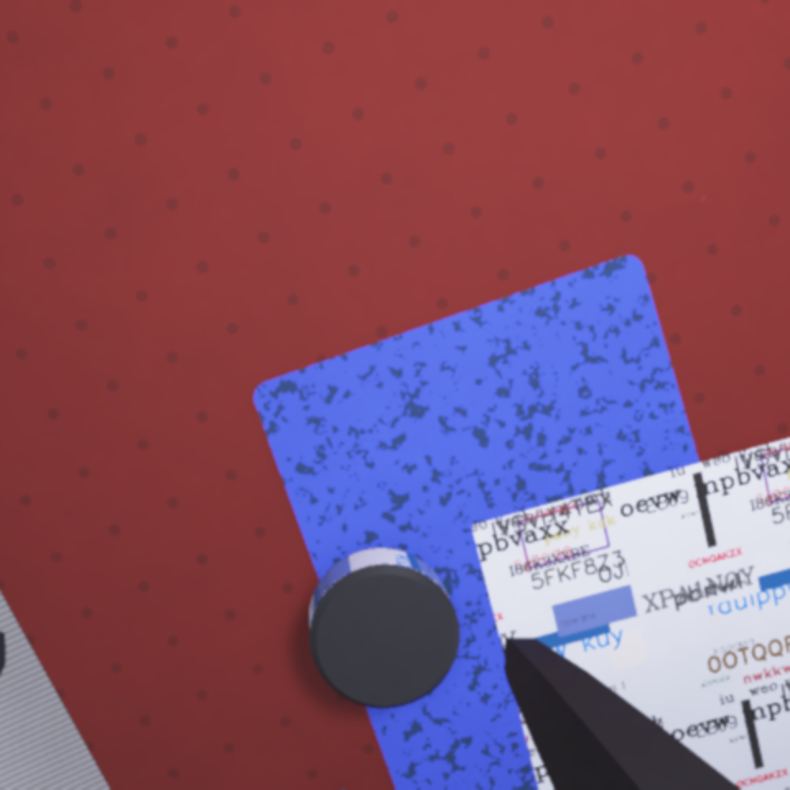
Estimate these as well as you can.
Fingers closer to the can or the sheet of paper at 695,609?
The nearer one: the can.
fingertips—the spot at 328,784 distance in centimeters?
Something like 35.7 cm.
Which side would I find the spot at 621,267 on relative to my fingers, left or right?
Easy: right.
left/right distance from the fingertips to the spot at 525,417
I need it in centimeters.
Probably 13.3 cm to the right.
